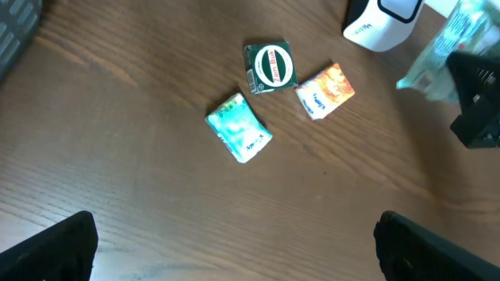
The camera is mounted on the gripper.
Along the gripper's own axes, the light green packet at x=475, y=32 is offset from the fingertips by 23.7 cm to the right, 3.1 cm up and 22.3 cm forward.
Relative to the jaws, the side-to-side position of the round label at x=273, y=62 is 5.4 cm to the right.
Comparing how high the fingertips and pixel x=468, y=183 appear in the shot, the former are lower.
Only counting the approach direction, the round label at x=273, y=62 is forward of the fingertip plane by 32.0 cm.
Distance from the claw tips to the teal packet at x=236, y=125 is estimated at 26.7 cm.
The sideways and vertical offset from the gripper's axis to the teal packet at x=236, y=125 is 0.3 cm to the right and 8.6 cm down.
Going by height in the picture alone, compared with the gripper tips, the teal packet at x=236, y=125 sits higher.
